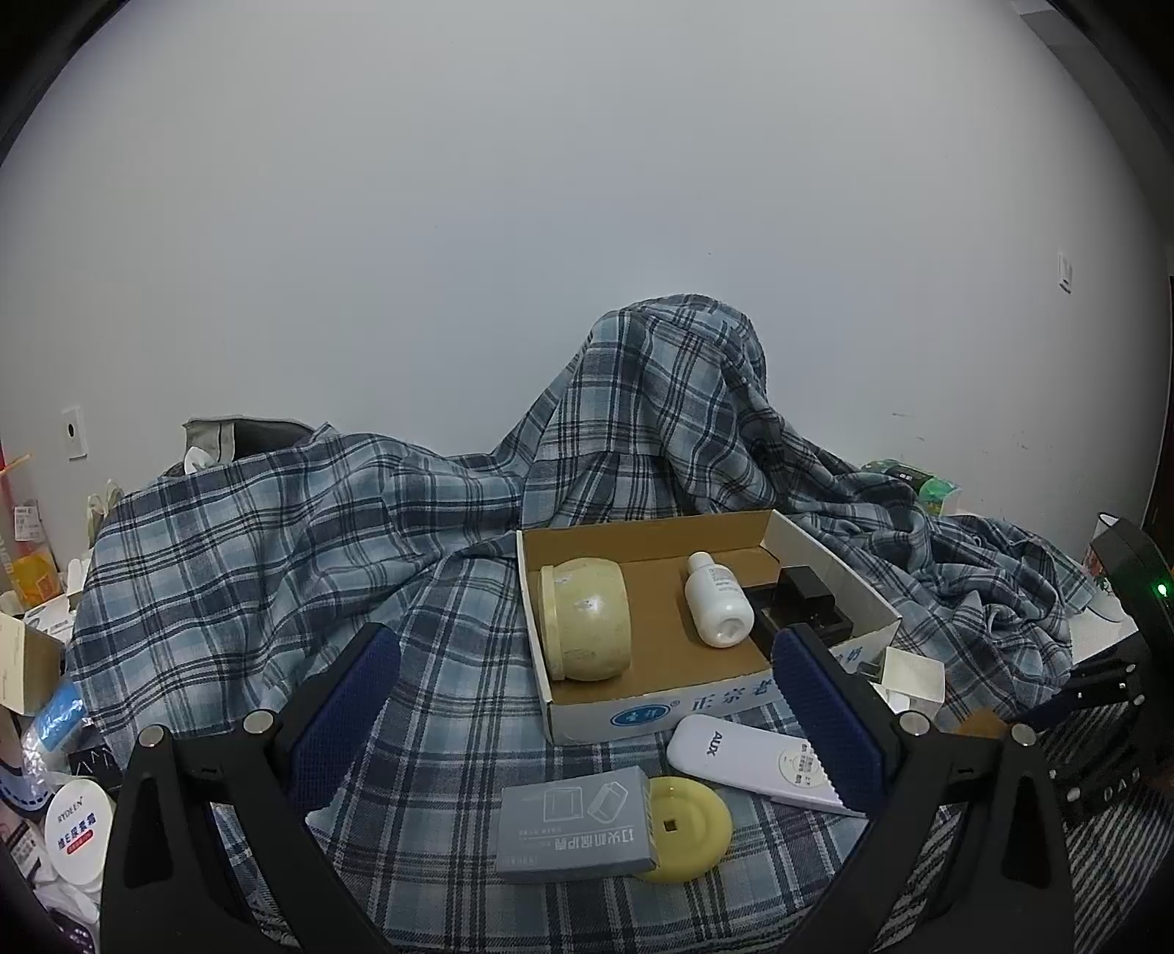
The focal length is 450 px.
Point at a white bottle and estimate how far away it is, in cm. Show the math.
Position in the image: (717, 610)
Opposite edges: (689, 611), (740, 586)
Size in pixels = √((740 − 689)² + (611 − 586)²) = 57 px
Physical size ≈ 3.9 cm
Distance from the camera = focal length × physical size / size in pixels = 450 × 3.9 / 57 = 30.8 cm
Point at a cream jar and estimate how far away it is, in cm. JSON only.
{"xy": [588, 624], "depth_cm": 22.9}
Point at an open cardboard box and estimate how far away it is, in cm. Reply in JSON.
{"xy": [707, 704], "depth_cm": 22.1}
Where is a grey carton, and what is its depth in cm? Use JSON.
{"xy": [573, 826], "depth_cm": 14.7}
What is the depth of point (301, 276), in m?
0.40
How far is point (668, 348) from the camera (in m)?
0.36
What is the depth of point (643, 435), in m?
0.39
